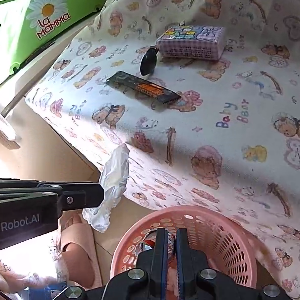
Question: Is the tissue at pixel x=114, y=177 less than 9.1cm out from the lens?
Answer: No.

Question: How much distance separates the camera from the spot at pixel x=67, y=169, in centimetres? Just the number.
Answer: 55.7

Question: Tell me the distance from the viewpoint to the basket at pixel x=224, y=233. Report lengths in centimetres. Just the number.
Answer: 32.3

Question: how about the spot at pixel x=64, y=37, is it farther than 29cm from the camera
Answer: Yes.

Question: Need depth of the spot at pixel x=75, y=155 from the camera. Report lengths in centimetres. Just the number.
Answer: 56.3

